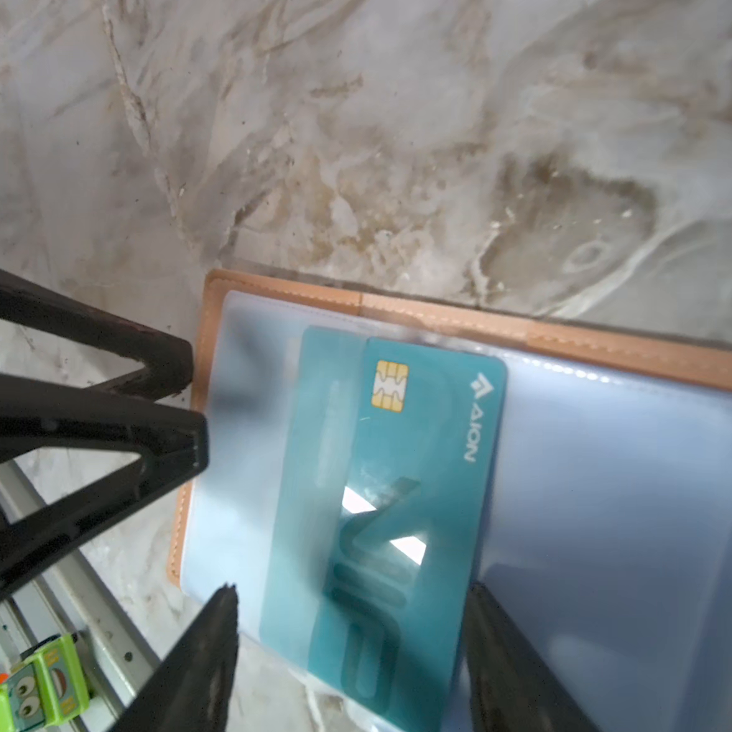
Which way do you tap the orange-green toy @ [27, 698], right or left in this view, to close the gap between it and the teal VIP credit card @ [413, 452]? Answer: right
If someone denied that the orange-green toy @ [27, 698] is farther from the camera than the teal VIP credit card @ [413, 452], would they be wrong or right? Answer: wrong
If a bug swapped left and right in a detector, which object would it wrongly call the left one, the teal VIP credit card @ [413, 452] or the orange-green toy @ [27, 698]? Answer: the teal VIP credit card
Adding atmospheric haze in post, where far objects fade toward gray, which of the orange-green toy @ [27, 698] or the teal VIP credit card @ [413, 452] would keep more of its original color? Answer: the teal VIP credit card
